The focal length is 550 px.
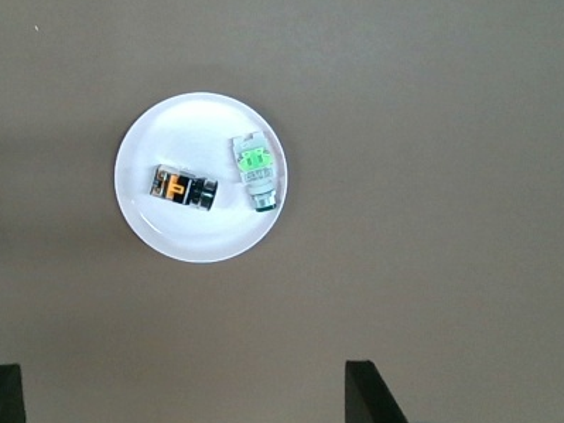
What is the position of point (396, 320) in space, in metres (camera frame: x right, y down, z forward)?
(0.131, 0.125, 0.665)

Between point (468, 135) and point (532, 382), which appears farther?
point (532, 382)

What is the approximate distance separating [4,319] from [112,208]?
0.183 m

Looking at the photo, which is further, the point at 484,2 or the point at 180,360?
the point at 180,360

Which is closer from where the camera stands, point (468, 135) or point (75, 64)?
point (75, 64)

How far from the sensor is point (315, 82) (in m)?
0.588

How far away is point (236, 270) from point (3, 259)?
0.865 feet

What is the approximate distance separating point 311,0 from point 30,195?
14.56 inches

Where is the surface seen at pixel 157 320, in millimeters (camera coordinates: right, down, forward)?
(-144, 125, 628)

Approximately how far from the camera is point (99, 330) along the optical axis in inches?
24.50

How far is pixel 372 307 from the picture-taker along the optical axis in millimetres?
658

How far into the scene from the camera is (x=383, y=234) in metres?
0.638

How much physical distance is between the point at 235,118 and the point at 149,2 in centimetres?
15.1

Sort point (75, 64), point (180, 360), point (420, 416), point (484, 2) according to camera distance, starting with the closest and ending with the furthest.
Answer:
point (75, 64) → point (484, 2) → point (180, 360) → point (420, 416)

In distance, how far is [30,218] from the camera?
1.908ft

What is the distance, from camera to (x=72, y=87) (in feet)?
1.819

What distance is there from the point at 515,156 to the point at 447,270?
0.149 m

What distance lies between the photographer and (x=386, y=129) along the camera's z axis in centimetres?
61.0

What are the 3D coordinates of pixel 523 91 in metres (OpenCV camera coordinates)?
(0.262, -0.132, 0.620)

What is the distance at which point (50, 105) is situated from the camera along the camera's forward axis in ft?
1.823

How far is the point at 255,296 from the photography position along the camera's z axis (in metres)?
0.636

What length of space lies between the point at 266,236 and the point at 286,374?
17.0 centimetres

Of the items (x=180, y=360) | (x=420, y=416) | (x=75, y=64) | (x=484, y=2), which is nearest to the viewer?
(x=75, y=64)
